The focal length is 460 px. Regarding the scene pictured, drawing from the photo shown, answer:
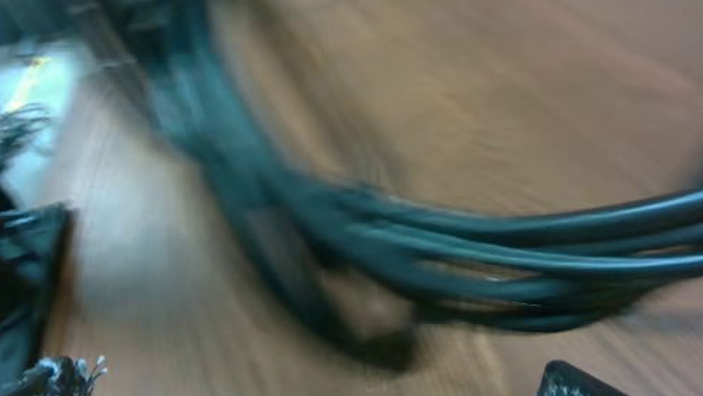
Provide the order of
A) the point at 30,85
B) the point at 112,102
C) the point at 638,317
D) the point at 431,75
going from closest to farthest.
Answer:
1. the point at 638,317
2. the point at 431,75
3. the point at 112,102
4. the point at 30,85

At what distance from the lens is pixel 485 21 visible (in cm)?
74.5

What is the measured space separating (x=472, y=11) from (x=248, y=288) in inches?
23.91

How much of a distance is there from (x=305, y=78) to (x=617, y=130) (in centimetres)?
41.0

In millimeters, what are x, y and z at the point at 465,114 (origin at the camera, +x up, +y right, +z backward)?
(100, 137, -571)

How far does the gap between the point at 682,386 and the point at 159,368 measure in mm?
383

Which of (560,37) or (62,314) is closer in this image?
(62,314)

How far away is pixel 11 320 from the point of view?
0.379m

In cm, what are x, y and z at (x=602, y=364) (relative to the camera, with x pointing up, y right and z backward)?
(-11.8, 17.7, -33.1)

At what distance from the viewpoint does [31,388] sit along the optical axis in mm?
71

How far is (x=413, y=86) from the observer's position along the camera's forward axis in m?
0.632

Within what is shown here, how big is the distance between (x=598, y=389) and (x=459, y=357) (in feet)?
0.927

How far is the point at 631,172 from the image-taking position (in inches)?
18.36

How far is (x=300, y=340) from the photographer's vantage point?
370 mm

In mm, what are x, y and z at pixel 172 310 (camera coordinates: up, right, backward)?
(-104, -165, -405)

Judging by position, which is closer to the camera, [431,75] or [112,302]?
[112,302]

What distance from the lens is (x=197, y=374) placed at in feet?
1.170

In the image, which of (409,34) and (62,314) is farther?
(409,34)

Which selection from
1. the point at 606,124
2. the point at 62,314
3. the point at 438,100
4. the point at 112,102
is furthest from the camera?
the point at 112,102

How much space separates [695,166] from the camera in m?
0.463

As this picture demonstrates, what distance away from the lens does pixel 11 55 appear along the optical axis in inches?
125.52

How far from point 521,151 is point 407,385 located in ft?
0.959

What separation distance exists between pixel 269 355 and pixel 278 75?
47.0cm
